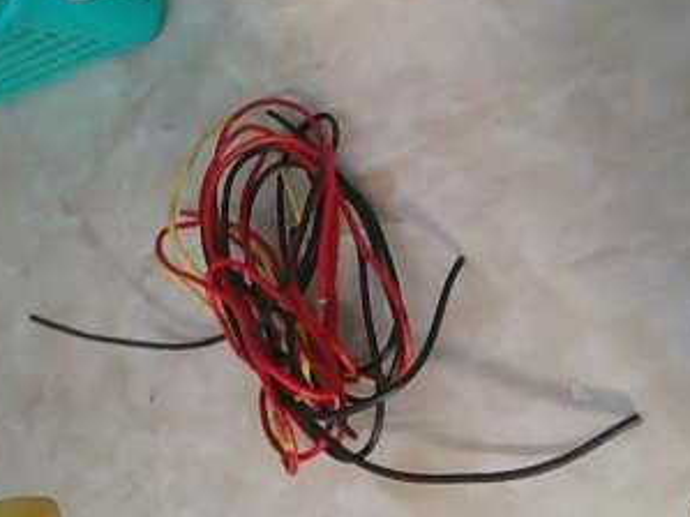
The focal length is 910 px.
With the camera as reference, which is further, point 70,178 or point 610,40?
point 70,178

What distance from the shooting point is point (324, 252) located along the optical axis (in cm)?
37.1

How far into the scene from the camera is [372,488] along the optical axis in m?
0.360

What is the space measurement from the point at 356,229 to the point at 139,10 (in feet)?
0.679

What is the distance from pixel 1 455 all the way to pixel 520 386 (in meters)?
0.348

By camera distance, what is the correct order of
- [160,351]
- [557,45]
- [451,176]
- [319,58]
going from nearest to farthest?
[557,45] → [451,176] → [319,58] → [160,351]

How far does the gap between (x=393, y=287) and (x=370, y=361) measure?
0.034 m

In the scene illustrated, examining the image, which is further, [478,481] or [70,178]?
[70,178]

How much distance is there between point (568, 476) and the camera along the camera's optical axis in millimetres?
307

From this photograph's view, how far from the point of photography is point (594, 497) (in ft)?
0.984

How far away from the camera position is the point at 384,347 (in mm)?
361

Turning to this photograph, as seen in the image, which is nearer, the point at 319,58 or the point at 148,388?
the point at 319,58

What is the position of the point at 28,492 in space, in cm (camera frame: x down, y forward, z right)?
(13.0, 51.7, -17.5)

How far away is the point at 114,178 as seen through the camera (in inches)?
20.37

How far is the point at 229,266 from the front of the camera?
380 millimetres

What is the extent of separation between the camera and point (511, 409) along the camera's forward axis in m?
0.325

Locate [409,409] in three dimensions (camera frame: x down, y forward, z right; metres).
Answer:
(0.058, 0.355, 0.025)

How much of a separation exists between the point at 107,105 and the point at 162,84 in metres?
0.052

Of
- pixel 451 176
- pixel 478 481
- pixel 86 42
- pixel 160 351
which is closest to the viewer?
pixel 478 481

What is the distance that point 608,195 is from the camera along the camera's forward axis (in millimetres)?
314

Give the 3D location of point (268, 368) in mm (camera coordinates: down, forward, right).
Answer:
(43, 361, -30)

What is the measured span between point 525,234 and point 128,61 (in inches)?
11.66

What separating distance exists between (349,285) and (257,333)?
44 mm
